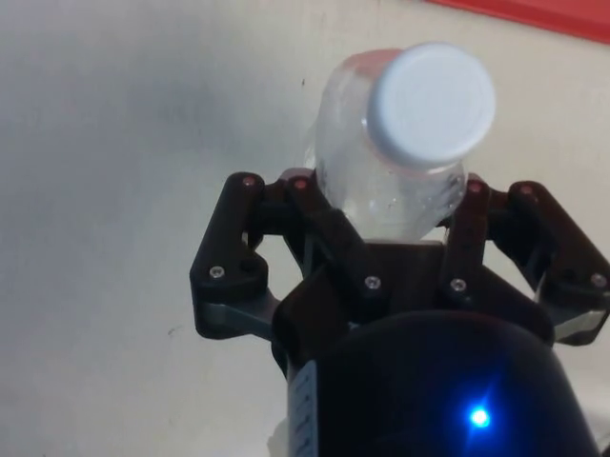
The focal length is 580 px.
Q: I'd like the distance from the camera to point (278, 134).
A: approximately 0.418 meters
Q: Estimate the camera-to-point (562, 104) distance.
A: approximately 0.441 meters
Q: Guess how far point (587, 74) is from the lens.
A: approximately 0.430 meters
